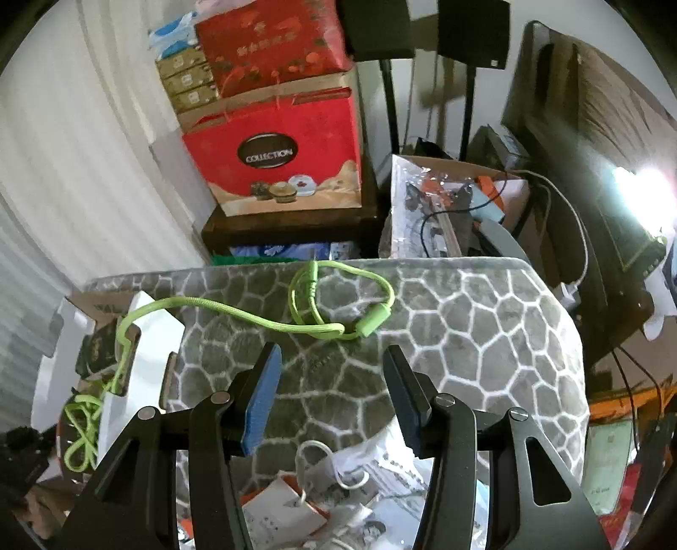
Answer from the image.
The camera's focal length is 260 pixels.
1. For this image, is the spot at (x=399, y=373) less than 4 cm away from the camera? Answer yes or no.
no
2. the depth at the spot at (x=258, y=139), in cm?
40.5 cm
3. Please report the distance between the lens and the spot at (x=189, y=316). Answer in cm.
21.4 cm
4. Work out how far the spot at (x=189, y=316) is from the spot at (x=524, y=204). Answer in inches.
25.1 in
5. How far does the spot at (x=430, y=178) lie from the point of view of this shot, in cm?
50.9 cm
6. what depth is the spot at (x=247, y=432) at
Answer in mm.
64 mm
